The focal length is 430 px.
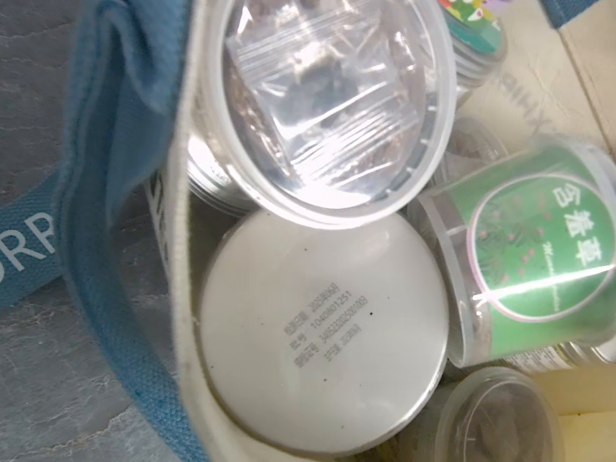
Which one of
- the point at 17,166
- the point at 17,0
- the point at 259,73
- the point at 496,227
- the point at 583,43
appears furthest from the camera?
the point at 17,0

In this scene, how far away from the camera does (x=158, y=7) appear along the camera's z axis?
0.08 m

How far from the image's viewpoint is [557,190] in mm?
139

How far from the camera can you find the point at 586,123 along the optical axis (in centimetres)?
23.2

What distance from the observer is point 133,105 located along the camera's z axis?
3.46 inches

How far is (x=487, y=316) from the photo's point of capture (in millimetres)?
142

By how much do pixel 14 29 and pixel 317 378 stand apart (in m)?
0.26

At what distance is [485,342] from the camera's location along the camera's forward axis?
0.475 feet

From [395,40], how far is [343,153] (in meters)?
0.04

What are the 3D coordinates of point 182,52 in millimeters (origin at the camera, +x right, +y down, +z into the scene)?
(-19, -26, 79)

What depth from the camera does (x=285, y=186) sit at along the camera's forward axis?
0.13 metres

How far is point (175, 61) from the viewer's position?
0.08 metres

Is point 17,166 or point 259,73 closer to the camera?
point 259,73

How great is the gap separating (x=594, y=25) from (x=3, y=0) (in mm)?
328

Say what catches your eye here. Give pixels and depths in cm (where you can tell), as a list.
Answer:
- green-labelled jar (536,255): 13.7 cm
- wide clear-lidded tub (333,71)

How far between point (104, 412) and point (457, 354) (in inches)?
7.75

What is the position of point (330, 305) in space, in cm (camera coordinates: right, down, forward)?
(0.8, 2.3, 13.7)

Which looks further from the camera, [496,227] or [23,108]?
[23,108]
